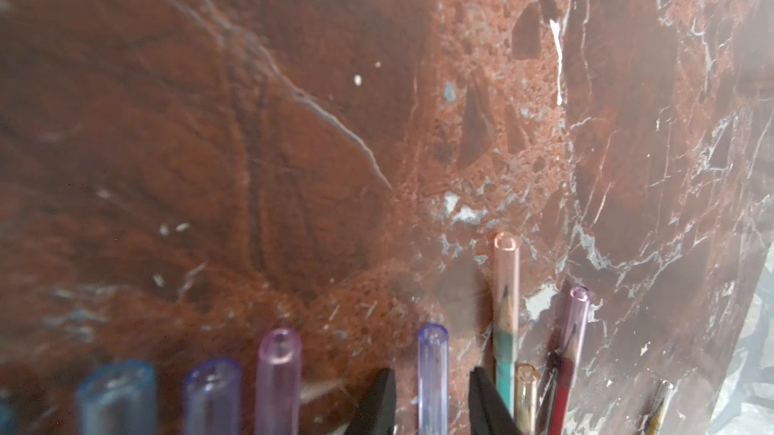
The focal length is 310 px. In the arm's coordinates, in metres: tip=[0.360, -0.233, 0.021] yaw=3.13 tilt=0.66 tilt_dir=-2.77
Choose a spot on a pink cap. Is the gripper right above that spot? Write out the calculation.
Pink cap: pixel (506, 267)
Going straight down, the gripper lands at: (417, 369)
Gap right in the image ≈ 0.036 m
Gap up in the image ≈ 0.025 m
Image right, in the arm's axes = (cos(yaw), sin(yaw)) = (cos(3.13), sin(3.13)) = (-1.000, 0.012)
Image up, in the arm's axes = (-sin(yaw), cos(yaw)) = (-0.012, -1.000)
Move = gap right × image right + gap up × image up = 0.036 × (-1.000, 0.012) + 0.025 × (-0.012, -1.000) = (-0.036, -0.025) m
Goal = tip + move = (0.360, -0.233) + (-0.036, -0.025) = (0.324, -0.258) m
Length of the move = √((-0.036)² + (-0.025)²) = 0.044 m
Lined up (within 0.02 m)? 0.044 ≥ 0.02, so no
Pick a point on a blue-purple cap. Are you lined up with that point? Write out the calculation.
Blue-purple cap: pixel (432, 352)
Going straight down, the gripper lands at: (417, 369)
Gap right in the image ≈ 0.004 m
Gap up in the image ≈ 0.004 m
Image right, in the arm's axes = (cos(yaw), sin(yaw)) = (cos(3.13), sin(3.13)) = (-1.000, 0.012)
Image up, in the arm's axes = (-sin(yaw), cos(yaw)) = (-0.012, -1.000)
Move = gap right × image right + gap up × image up = 0.004 × (-1.000, 0.012) + 0.004 × (-0.012, -1.000) = (-0.004, -0.004) m
Goal = tip + move = (0.360, -0.233) + (-0.004, -0.004) = (0.356, -0.237) m
Length of the move = √((-0.004)² + (-0.004)²) = 0.006 m
Lined up (within 0.02 m)? 0.006 < 0.02, so yes
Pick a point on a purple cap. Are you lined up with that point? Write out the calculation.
Purple cap: pixel (577, 320)
Going straight down, the gripper lands at: (417, 369)
Gap right in the image ≈ 0.084 m
Gap up in the image ≈ -0.012 m, after correcting for the viewing angle (in raw pixels, the point is above the landing spot)
Image right, in the arm's axes = (cos(yaw), sin(yaw)) = (cos(3.13), sin(3.13)) = (-1.000, 0.012)
Image up, in the arm's axes = (-sin(yaw), cos(yaw)) = (-0.012, -1.000)
Move = gap right × image right + gap up × image up = 0.084 × (-1.000, 0.012) + (-0.012) × (-0.012, -1.000) = (-0.084, 0.013) m
Goal = tip + move = (0.360, -0.233) + (-0.084, 0.013) = (0.276, -0.220) m
Length of the move = √((-0.084)² + 0.013²) = 0.085 m
Lined up (within 0.02 m)? 0.085 ≥ 0.02, so no
